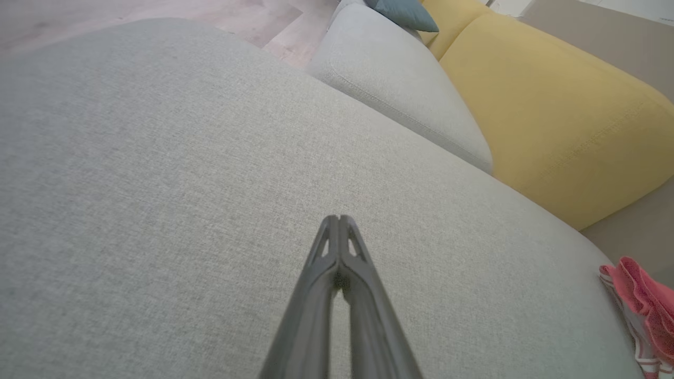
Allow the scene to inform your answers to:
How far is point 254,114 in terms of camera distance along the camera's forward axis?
25.9cm

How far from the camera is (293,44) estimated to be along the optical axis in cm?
145.5

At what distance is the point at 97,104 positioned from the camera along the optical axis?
7.45 inches

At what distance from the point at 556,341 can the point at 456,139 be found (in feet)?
1.653

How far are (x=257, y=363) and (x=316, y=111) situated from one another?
0.272 metres

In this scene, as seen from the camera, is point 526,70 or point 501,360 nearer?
point 501,360

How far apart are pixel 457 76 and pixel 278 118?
120.6 centimetres

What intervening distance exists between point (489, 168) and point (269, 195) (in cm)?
69.6

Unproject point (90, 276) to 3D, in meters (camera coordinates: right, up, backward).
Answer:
(-0.127, -0.039, -0.127)

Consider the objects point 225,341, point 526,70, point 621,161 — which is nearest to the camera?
point 225,341

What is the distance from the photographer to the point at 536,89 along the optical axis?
73.1cm

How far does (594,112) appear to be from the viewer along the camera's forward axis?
563mm

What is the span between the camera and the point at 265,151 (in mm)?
231

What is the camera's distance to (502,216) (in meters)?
0.367

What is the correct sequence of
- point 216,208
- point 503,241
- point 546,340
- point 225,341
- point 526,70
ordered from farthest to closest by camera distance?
point 526,70 > point 503,241 > point 546,340 > point 216,208 > point 225,341

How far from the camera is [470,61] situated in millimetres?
1130

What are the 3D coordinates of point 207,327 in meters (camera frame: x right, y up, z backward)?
(-0.071, -0.069, -0.139)

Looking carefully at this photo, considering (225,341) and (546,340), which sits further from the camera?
(546,340)

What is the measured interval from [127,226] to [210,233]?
0.149ft

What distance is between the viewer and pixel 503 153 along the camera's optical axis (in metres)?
0.748

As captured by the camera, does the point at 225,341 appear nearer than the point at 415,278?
Yes

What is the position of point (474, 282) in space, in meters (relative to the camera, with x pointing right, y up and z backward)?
(0.135, -0.081, -0.250)

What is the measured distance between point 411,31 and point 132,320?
1861 mm
